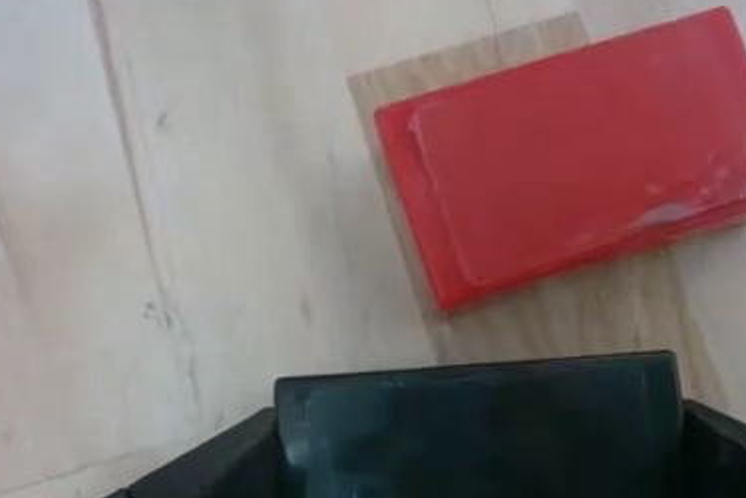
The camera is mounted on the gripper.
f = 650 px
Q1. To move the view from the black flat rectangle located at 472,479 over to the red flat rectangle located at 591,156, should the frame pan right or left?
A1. right

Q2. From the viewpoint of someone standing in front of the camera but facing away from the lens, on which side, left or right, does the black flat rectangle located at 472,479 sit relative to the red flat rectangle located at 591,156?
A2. left

